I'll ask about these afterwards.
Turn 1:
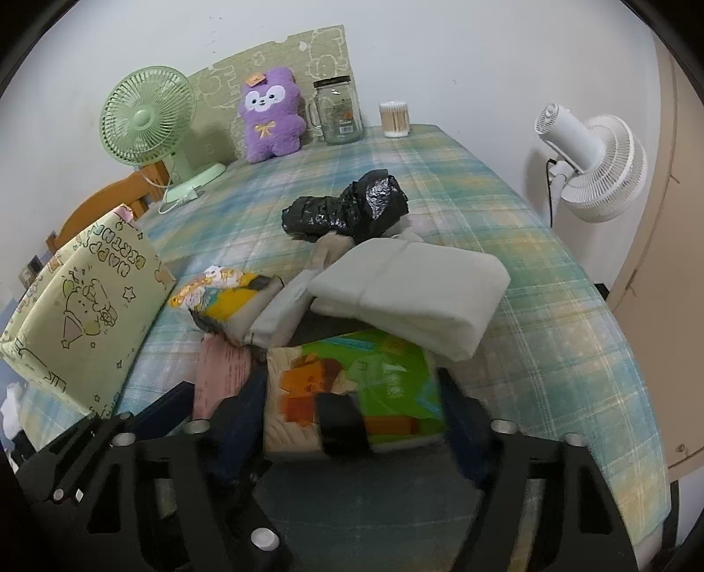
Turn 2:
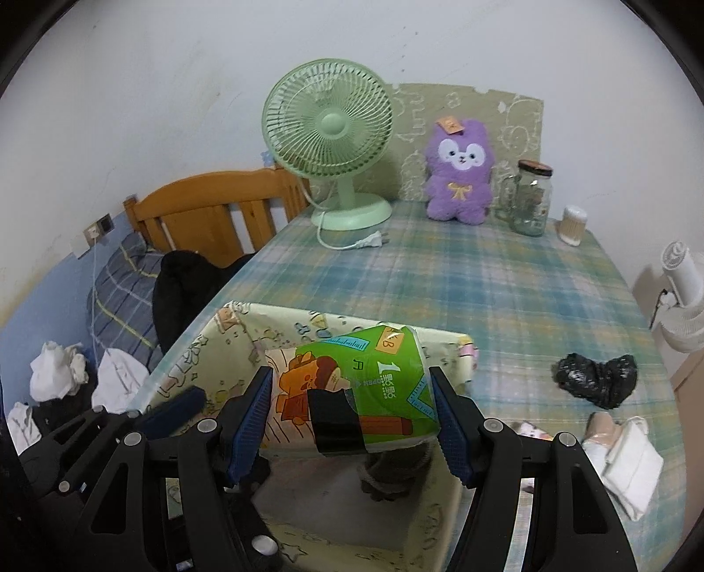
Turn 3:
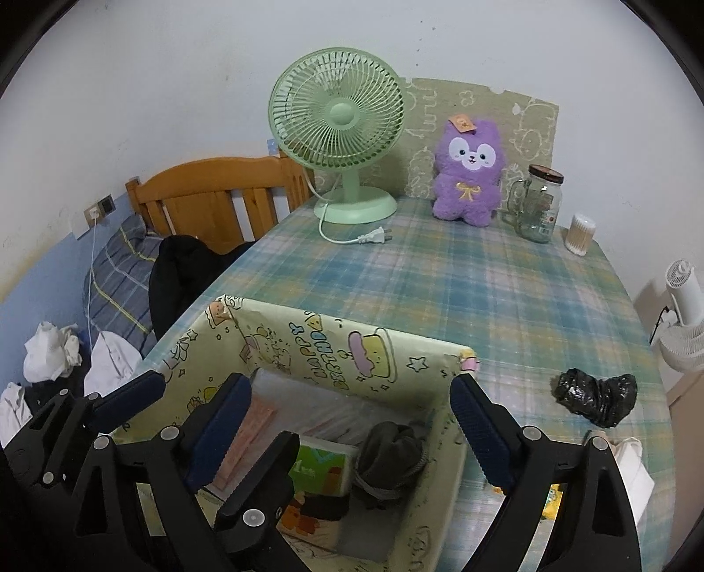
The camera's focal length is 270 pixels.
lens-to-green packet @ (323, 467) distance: 14 centimeters
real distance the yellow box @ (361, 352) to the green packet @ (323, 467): 8 centimeters
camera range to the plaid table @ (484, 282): 34 centimeters
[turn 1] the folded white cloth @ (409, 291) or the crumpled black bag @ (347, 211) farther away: The crumpled black bag
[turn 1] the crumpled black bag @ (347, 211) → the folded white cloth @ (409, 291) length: 11 centimeters
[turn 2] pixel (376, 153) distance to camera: 40 centimeters
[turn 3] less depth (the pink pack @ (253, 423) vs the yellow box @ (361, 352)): The yellow box
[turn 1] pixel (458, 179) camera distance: 27 centimeters
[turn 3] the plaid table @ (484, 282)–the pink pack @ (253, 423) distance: 33 centimeters
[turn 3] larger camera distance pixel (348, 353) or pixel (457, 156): Pixel (457, 156)
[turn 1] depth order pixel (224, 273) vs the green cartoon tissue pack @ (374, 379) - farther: Pixel (224, 273)
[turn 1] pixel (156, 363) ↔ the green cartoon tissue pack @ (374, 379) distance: 16 centimeters
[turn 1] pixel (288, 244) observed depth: 23 centimeters
